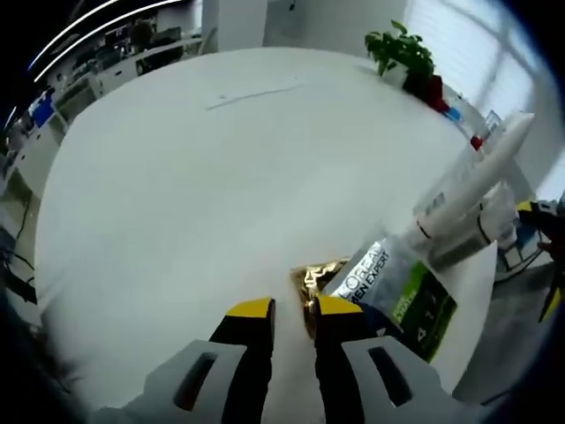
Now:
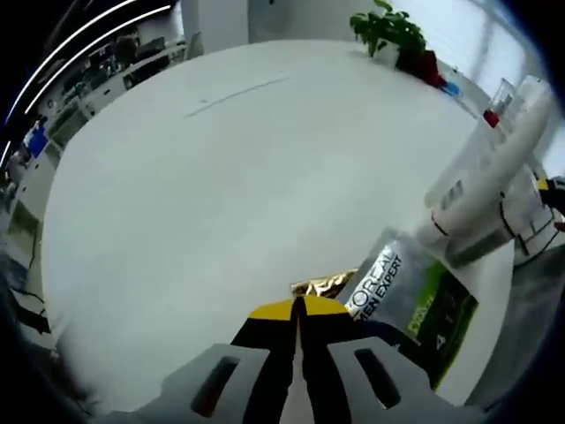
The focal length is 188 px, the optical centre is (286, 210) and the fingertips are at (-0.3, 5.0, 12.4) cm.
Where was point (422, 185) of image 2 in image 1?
[412, 196]
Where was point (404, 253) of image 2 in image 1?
[392, 250]
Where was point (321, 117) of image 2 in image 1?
[329, 127]
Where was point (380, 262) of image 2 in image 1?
[370, 255]
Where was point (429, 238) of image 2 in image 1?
[414, 240]
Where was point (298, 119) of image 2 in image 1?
[308, 127]
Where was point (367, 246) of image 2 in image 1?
[360, 239]
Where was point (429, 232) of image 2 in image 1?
[415, 235]
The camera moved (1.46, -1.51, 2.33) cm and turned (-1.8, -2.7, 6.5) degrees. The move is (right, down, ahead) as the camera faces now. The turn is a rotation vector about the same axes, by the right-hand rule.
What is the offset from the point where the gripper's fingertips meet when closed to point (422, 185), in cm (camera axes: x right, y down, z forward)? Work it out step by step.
Match in image 1: (412, 196)
Lens distortion: large, but it mostly cancels out here
Corrected for the turn = (412, 196) rotated by (1.8, 2.7, -6.5) degrees = (423, 174)
Shift in y = 174 - 185 = -11 px
Pixels from centre = 174 - 210 = -36 px
Depth = (focal length × move down - pixels from centre × move ahead) / shift = (188 × (-1.51) - (-36) × 2.33) / (-11) = (-283.88 - (-83.88)) / (-11) = -200 / (-11) = 18.2 cm
Right of the camera ≈ 16.5 cm
Down from the camera ≈ -3.1 cm
Offset = (right, down, depth) - fingertips = (16.5, -3.1, 18.2) - (-0.3, 5.0, 12.4) = (16.8, -8.1, 5.8) cm
Between the fingers? no
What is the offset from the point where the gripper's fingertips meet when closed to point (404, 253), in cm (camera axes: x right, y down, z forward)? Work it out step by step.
Match in image 1: (392, 250)
Lens distortion: too large to triangulate
Depth ≈ 13.8 cm
Right of the camera ≈ 10.4 cm
Down from the camera ≈ 3.7 cm
Offset = (right, down, depth) - fingertips = (10.4, 3.7, 13.8) - (-0.3, 5.0, 12.4) = (10.7, -1.3, 1.4) cm
Between the fingers? no
